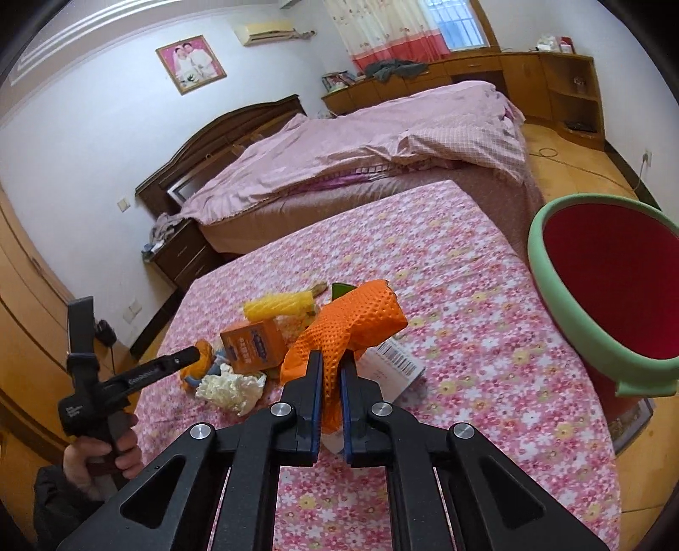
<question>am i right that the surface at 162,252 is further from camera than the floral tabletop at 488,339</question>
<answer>Yep.</answer>
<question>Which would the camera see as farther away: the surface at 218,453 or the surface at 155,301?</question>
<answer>The surface at 155,301 is deeper.</answer>
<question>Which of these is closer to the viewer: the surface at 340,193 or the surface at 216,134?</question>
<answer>The surface at 340,193, I think.</answer>
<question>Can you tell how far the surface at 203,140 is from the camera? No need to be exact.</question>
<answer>Looks like 6 ft.</answer>
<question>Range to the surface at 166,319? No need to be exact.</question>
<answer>The surface at 166,319 sits about 6 ft away.</answer>
